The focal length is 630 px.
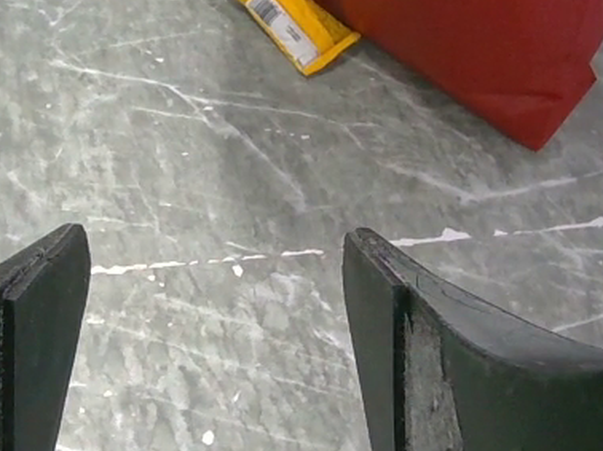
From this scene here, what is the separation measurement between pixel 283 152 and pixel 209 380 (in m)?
0.186

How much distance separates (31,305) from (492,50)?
1.401 ft

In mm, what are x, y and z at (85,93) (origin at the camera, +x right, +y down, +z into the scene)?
(-179, -109, 498)

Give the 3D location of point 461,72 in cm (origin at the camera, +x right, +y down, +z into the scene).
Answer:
(12.3, -11.9, 48.9)

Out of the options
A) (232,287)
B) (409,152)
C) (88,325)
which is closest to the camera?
(88,325)

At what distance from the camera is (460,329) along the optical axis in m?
0.089

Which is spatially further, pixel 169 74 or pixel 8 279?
pixel 169 74

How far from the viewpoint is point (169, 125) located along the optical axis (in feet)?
1.623

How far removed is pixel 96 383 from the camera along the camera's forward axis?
15.64 inches

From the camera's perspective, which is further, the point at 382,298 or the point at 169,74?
the point at 169,74

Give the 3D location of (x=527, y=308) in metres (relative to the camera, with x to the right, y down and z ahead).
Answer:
(0.158, 0.057, 0.466)

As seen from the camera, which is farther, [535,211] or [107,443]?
[535,211]

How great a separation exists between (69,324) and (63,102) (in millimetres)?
409

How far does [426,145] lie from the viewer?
52.1 centimetres

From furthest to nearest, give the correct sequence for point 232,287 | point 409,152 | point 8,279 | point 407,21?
point 409,152
point 407,21
point 232,287
point 8,279

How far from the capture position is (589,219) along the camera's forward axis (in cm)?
50.9

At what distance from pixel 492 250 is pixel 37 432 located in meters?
0.420

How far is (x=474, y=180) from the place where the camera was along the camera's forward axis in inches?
20.12

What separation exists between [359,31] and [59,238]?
1.524 feet

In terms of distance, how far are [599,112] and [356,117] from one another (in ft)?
0.709

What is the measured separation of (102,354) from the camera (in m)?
0.406

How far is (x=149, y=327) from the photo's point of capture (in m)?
0.419

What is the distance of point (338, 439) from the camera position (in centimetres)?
40.6
